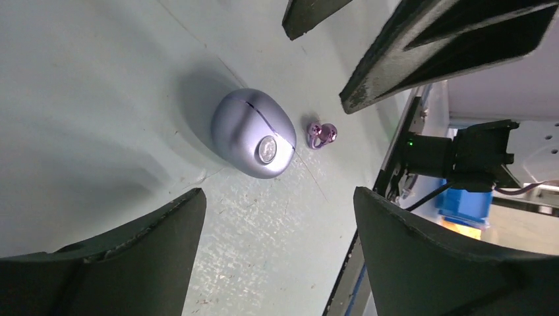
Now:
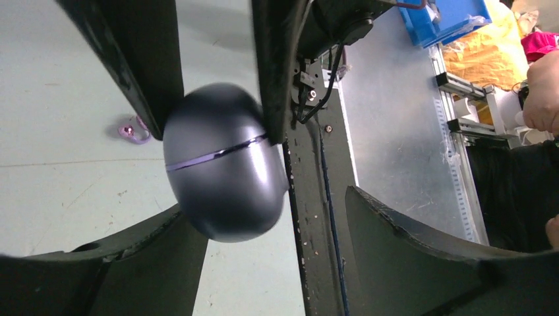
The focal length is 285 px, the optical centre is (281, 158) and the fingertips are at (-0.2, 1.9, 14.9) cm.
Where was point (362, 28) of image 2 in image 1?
[480, 185]
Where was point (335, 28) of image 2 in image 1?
[462, 171]
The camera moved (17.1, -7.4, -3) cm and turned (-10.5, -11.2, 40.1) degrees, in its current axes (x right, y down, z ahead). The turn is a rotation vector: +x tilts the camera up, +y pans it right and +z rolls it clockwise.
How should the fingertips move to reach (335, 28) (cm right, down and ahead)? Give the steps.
In image 1: (462, 171)
Lens distortion: small
Without the rotation = (462, 171) rotated by (10.5, 11.2, -40.1) degrees = (497, -48)
Disparity in x = 497 - 335 = 162 px
Pixels from centre = 497 - 281 = 216 px
Depth = (focal length × move right - pixels from centre × move ahead) / disparity = (285 × 17.1 - 216 × (-3)) / 162 = (4873.5 - (-648)) / 162 = 5521.5 / 162 = 34.1 cm
Right of the camera ≈ 6.5 cm
Down from the camera ≈ -15.7 cm
Offset = (right, down, depth) - fingertips = (6.5, -15.7, 34.1) - (-0.2, 1.9, 14.9) = (6.7, -17.6, 19.2) cm
Is that point where the fingertips would close? no
